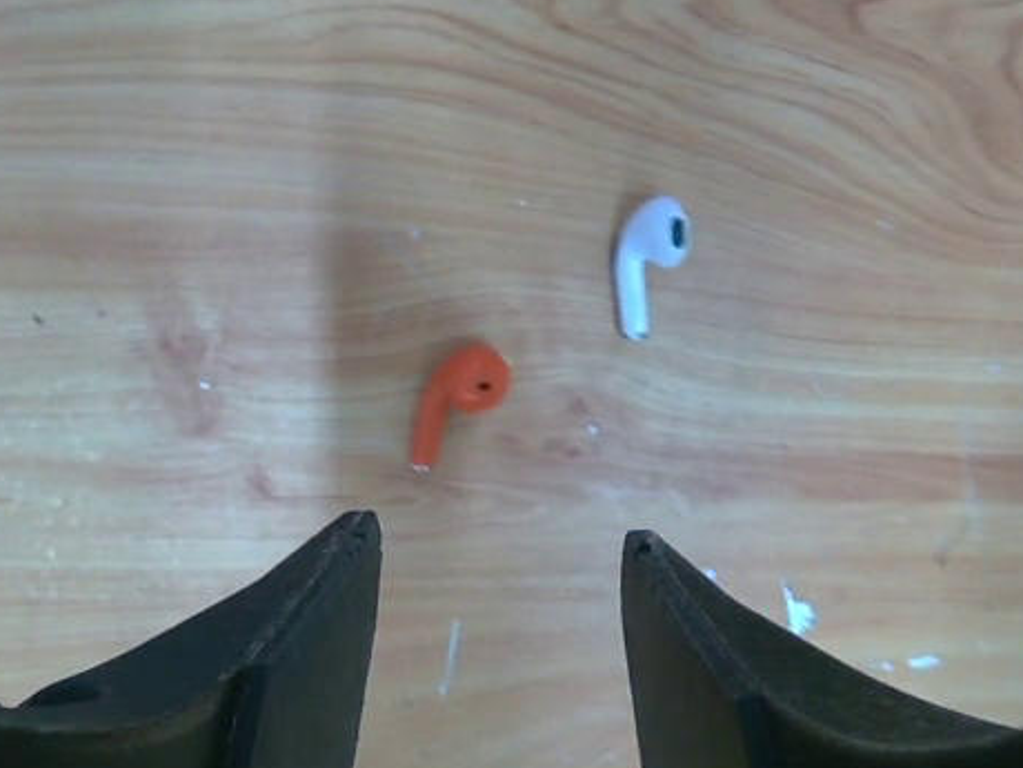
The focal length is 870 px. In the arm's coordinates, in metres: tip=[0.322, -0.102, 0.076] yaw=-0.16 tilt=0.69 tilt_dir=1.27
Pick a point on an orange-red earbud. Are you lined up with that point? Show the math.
Orange-red earbud: pixel (472, 377)
Spot straight below the gripper: (468, 460)
Gap right in the picture ≈ 0.001 m
Gap up in the picture ≈ 0.021 m
Picture right, in the arm's axes = (cos(yaw), sin(yaw)) = (cos(-0.16), sin(-0.16)) = (0.987, -0.159)
Picture up, in the arm's axes = (-sin(yaw), cos(yaw)) = (0.159, 0.987)
Move = gap right × picture right + gap up × picture up = 0.001 × (0.987, -0.159) + 0.021 × (0.159, 0.987) = (0.004, 0.021) m
Target = tip + move = (0.322, -0.102) + (0.004, 0.021) = (0.326, -0.081) m
Distance to move = √(0.004² + 0.021²) = 0.021 m
Lined up (within 0.02 m)? 0.021 ≥ 0.02, so no
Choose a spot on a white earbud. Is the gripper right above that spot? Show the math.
White earbud: pixel (654, 237)
Spot straight below the gripper: (468, 460)
Gap right in the picture ≈ 0.040 m
Gap up in the picture ≈ 0.053 m
Picture right, in the arm's axes = (cos(yaw), sin(yaw)) = (cos(-0.16), sin(-0.16)) = (0.987, -0.159)
Picture up, in the arm's axes = (-sin(yaw), cos(yaw)) = (0.159, 0.987)
Move = gap right × picture right + gap up × picture up = 0.040 × (0.987, -0.159) + 0.053 × (0.159, 0.987) = (0.048, 0.046) m
Target = tip + move = (0.322, -0.102) + (0.048, 0.046) = (0.370, -0.056) m
Distance to move = √(0.048² + 0.046²) = 0.066 m
Lined up (within 0.02 m)? 0.066 ≥ 0.02, so no
